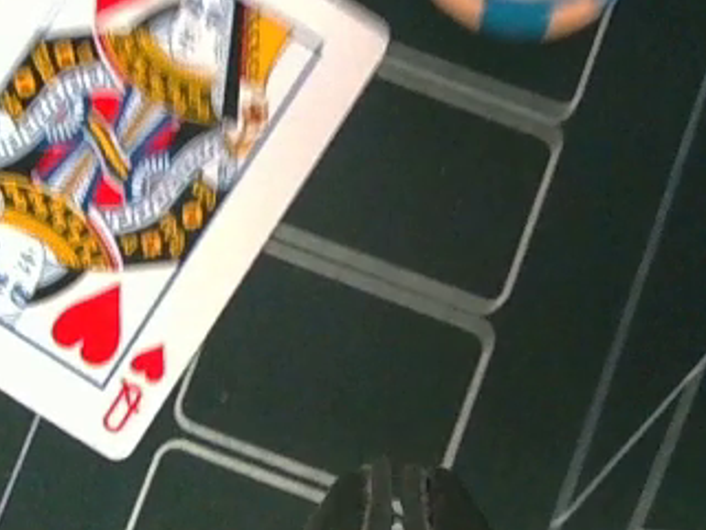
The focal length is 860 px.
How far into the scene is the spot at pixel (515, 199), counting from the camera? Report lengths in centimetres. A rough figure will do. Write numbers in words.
Fifteen centimetres.
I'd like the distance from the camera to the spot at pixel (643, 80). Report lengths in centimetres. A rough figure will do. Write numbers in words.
Fifteen centimetres.
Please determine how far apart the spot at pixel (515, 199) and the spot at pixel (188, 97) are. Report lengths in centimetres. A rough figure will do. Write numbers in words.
Six centimetres.
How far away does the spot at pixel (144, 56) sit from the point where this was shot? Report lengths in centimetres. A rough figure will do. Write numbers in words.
Fifteen centimetres.
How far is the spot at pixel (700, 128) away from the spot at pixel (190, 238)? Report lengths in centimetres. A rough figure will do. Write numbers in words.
Nine centimetres.
